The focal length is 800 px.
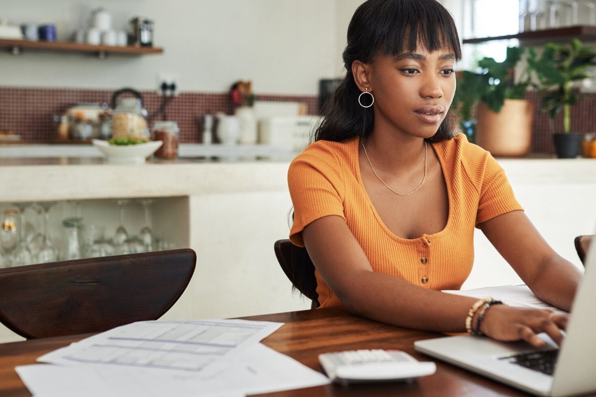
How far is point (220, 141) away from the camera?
5.46 metres

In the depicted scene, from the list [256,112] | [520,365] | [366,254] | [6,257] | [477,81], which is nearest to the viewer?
[520,365]

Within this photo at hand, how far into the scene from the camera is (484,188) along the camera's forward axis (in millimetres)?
1591

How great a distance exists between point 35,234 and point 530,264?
5.26 ft

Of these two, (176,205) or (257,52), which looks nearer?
(176,205)

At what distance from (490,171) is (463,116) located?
2044 millimetres

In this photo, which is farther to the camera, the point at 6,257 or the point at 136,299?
the point at 6,257

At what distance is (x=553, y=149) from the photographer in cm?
402

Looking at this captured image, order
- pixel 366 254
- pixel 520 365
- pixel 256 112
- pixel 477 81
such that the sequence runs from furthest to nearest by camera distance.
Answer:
pixel 256 112 → pixel 477 81 → pixel 366 254 → pixel 520 365

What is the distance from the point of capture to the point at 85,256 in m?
2.65

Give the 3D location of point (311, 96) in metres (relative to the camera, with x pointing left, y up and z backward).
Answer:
(-0.10, 0.76, -5.98)

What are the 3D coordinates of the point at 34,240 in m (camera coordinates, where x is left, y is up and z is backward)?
(0.79, -0.12, -2.48)

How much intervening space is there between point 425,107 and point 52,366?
81 centimetres

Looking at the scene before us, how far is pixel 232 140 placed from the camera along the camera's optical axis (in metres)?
5.41

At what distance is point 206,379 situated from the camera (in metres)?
0.90

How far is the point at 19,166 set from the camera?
242cm

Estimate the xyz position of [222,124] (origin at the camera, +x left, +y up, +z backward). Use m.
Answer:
(0.50, 0.50, -5.42)

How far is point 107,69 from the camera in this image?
17.4 feet

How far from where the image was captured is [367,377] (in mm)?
867

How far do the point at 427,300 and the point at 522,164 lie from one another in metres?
2.11

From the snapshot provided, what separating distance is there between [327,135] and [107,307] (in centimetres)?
55

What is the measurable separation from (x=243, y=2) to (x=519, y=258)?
4.53m
